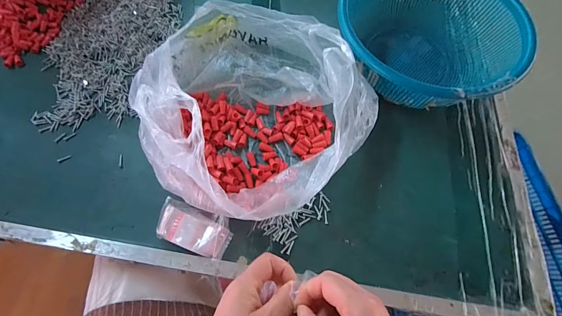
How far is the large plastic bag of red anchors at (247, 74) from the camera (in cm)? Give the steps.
Endpoints: (129, 102), (378, 102)
Real span ≈ 37.8 cm
Apparent span = 378 - 129 = 249 px
Focal length ≈ 310 px
Depth = focal length · real span / apparent span = 310 · 37.8 / 249 = 47.1 cm
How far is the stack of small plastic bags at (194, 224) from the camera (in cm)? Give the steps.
Endpoints: (159, 216), (229, 242)
Real span ≈ 10.4 cm
Apparent span = √((229 - 159)² + (242 - 216)²) = 75 px
Depth = focal length · real span / apparent span = 310 · 10.4 / 75 = 43.0 cm
